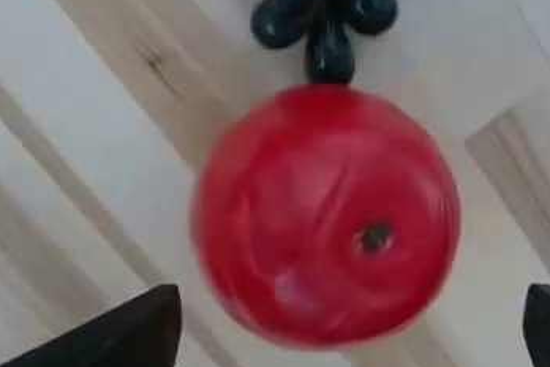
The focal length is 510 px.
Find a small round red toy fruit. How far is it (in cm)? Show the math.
Location: (326, 219)
Endpoints: (209, 276), (442, 160)
Size in the image = sqrt((442 - 209)**2 + (276 - 160)**2) = 260 px
Actual size ~ 6.7 cm
Distance = focal length * actual size / size in the image = 510 * 6.7 / 260 = 13.1 cm
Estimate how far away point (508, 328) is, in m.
0.211
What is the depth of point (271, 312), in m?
0.126
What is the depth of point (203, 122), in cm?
18.7
